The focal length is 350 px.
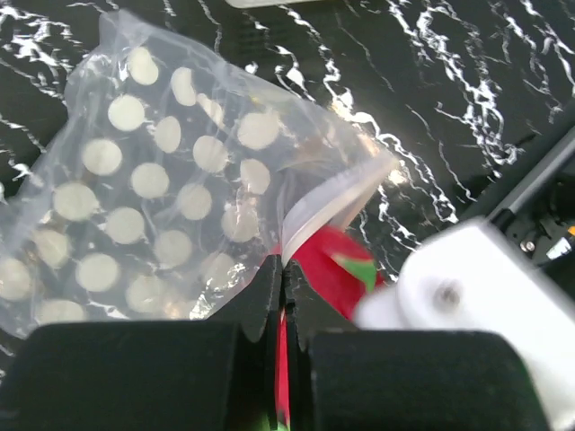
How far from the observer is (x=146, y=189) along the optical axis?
0.35 meters

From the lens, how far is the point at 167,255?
0.36m

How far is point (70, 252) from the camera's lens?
336 mm

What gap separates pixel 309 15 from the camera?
37.5 cm

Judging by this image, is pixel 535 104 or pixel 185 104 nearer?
pixel 185 104

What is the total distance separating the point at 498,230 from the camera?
439 mm

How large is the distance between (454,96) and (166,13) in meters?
0.34

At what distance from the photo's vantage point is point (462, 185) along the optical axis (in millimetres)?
431

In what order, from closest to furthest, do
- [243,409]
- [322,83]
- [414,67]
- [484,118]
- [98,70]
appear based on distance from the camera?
[243,409]
[98,70]
[322,83]
[414,67]
[484,118]

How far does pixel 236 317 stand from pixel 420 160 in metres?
0.38

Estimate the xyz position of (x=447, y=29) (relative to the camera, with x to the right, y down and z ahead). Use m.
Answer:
(0.190, -0.227, 0.415)

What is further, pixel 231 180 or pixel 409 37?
pixel 409 37

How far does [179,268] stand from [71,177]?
0.13m

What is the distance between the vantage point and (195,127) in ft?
1.14

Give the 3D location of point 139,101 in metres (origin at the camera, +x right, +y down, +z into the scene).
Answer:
(-0.146, -0.114, 0.340)

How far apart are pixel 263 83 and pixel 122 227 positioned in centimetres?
20.6

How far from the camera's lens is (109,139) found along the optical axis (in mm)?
336

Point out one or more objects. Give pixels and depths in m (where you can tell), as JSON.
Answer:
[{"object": "pale zipper", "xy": [328, 202]}, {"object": "zip-top bag", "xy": [162, 180], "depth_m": 0.349}]
